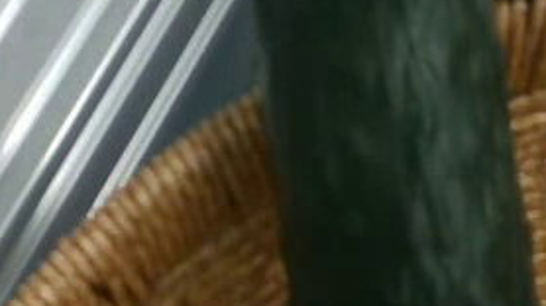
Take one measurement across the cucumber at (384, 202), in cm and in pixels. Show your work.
True size ~ 3.3 cm
Edge pixels: (281, 216), (517, 185)
Size in pixels = sqrt((517 - 281)**2 + (216 - 185)**2) = 238 px
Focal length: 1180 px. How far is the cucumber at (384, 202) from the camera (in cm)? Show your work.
Distance = focal length * true size / size in pixels = 1180 * 3.3 / 238 = 16.4 cm
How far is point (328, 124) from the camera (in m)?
0.161
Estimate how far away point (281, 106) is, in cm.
16.7
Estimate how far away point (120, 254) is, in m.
0.225
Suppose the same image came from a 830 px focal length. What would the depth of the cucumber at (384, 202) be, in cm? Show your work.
Distance = focal length * true size / size in pixels = 830 * 3.3 / 238 = 11.5 cm
